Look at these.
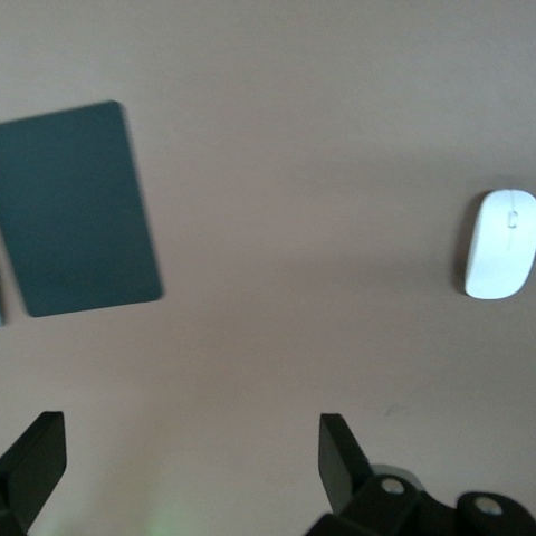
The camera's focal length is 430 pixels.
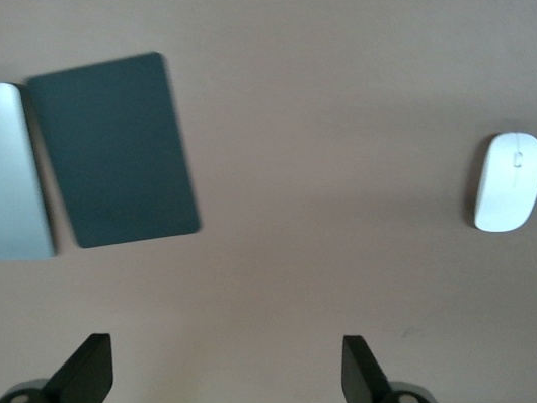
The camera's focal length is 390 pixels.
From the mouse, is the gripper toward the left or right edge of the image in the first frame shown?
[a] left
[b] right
[a]
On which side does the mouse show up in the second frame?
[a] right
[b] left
[a]
